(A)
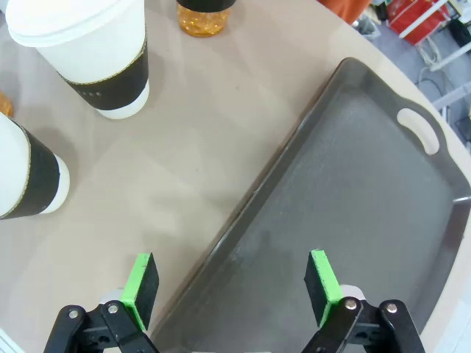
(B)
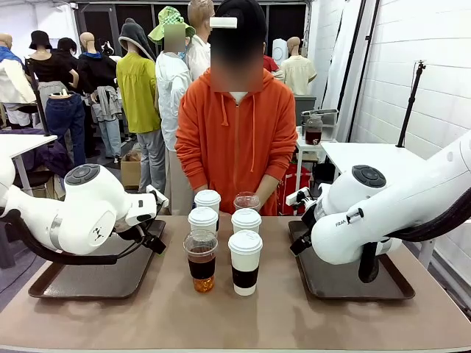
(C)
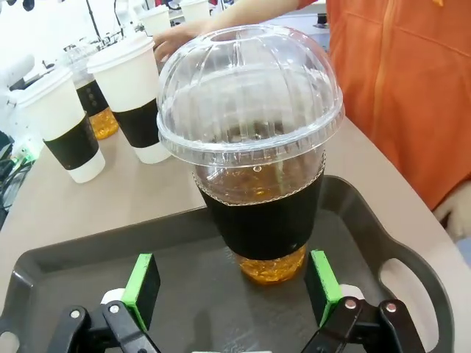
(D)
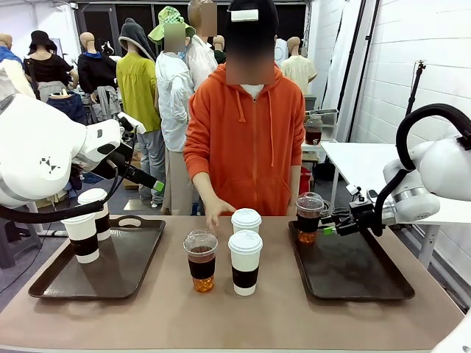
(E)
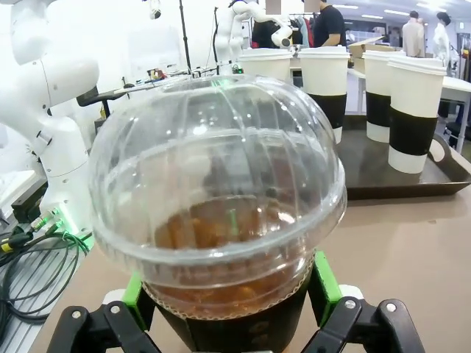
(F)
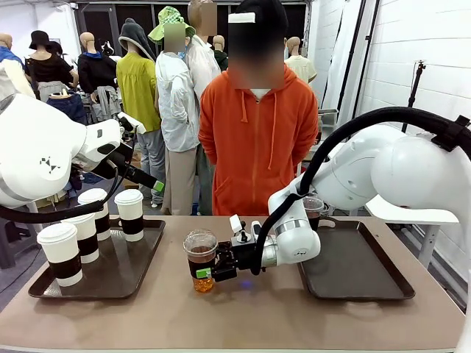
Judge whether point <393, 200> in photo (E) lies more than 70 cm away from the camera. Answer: nope
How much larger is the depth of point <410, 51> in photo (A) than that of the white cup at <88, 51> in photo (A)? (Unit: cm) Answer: Point <410, 51> in photo (A) is farther by 141.9 cm.
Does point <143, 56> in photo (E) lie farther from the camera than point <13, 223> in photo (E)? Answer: yep
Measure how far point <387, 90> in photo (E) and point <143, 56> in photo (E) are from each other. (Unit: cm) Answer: Looks like 202.3 cm.
